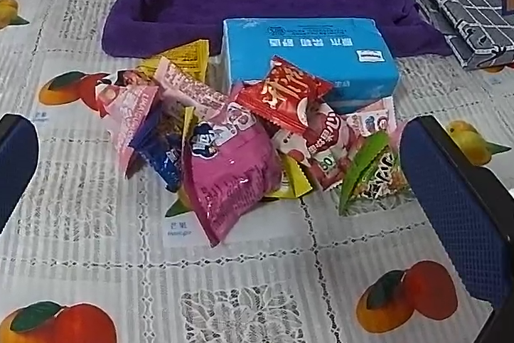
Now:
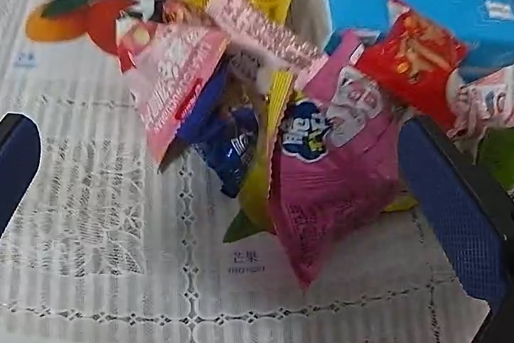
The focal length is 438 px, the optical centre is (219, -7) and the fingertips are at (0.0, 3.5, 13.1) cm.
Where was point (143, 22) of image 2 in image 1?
[111, 85]
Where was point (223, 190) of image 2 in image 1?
[167, 188]
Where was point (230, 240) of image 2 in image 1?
[169, 216]
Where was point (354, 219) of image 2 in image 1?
[242, 197]
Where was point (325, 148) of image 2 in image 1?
[217, 151]
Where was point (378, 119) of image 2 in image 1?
[247, 131]
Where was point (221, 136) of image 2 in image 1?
[158, 149]
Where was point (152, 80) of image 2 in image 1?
[118, 120]
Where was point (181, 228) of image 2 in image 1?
[139, 209]
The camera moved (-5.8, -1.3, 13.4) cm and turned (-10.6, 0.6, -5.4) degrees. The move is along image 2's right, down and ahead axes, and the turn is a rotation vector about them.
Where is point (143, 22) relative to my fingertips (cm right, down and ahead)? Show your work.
Same point in image 1: (111, 85)
Lens distortion: too large to triangulate
Estimated depth ~ 22.0 cm
Right of the camera = (x - centre x) * depth / focal length = (143 - 219) * 22.0 / 438 = -3.8 cm
Down from the camera = (y - centre y) * depth / focal length = (22 - (-7)) * 22.0 / 438 = 1.5 cm
From the fingertips = (right, down, depth) - fingertips = (-3.8, 1.5, 22.0) - (0.0, 3.5, 13.1) = (-3.8, -2.0, 8.9) cm
Is that point where the fingertips would close? no
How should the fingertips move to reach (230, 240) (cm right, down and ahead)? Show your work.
Same point in image 1: (169, 216)
Lens distortion: large, but it has little effect on this depth
Corrected for the turn = (169, 216) rotated by (10.6, -0.6, 5.4) degrees = (152, 117)
Parallax in y = 117 - 240 = -123 px
Pixels from centre = 117 - (-7) = 124 px
Depth = (focal length * move down - pixels from centre * move ahead) / parallax = (438 * (-1.3) - 124 * 13.4) / (-123) = (-569.4 - 1661.6) / (-123) = -2231 / (-123) = 18.1 cm
Right of the camera ~ 0.5 cm
Down from the camera ~ 11.5 cm
From the fingertips = (right, down, depth) - fingertips = (0.5, 11.5, 18.1) - (0.0, 3.5, 13.1) = (0.5, 8.0, 5.0) cm
Is that point where the fingertips would close? no
